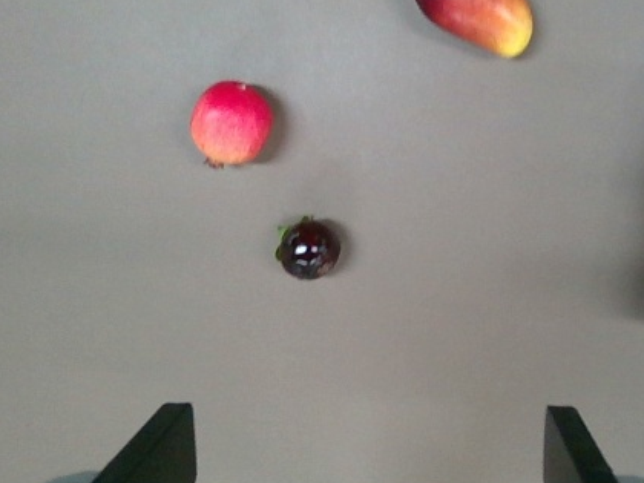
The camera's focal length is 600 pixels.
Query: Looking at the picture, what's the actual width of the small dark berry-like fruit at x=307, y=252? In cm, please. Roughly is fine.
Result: Approx. 6cm
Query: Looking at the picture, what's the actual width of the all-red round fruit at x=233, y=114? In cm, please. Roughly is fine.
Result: Approx. 7cm
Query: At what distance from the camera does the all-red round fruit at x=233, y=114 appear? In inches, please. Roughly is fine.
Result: Approx. 21in
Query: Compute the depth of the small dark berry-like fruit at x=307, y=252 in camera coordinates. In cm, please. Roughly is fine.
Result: Approx. 58cm
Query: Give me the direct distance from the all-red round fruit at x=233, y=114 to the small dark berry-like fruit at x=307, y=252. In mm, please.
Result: Approx. 147mm
